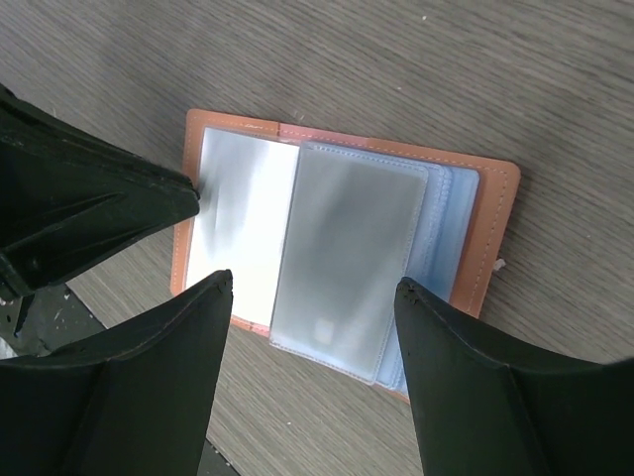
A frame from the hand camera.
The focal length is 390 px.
Prompt: real length of the card holder at x=358, y=200?
Response: ~9.6 cm

